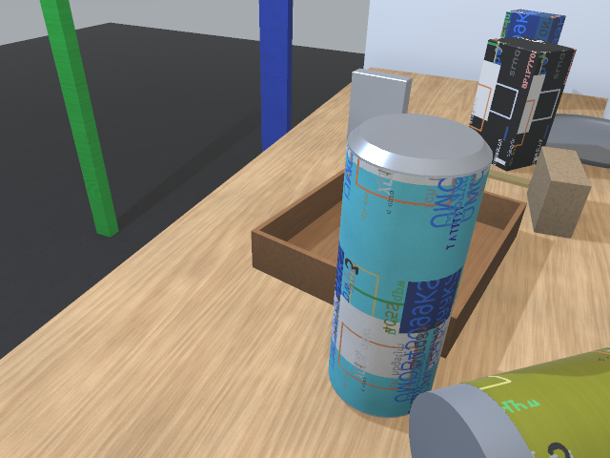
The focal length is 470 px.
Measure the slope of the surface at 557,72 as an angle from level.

~90°.

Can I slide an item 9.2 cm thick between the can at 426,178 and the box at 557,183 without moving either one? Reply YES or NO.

YES.

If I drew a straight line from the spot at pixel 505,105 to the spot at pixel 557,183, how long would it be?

~13.0 cm.

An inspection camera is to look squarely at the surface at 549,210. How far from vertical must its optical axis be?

~90°.

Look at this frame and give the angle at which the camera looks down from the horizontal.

~33°.

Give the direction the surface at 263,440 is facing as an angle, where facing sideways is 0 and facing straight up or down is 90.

~90°.

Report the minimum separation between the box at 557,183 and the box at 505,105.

~4.5 cm.

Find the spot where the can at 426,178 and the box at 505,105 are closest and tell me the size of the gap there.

~27.3 cm.

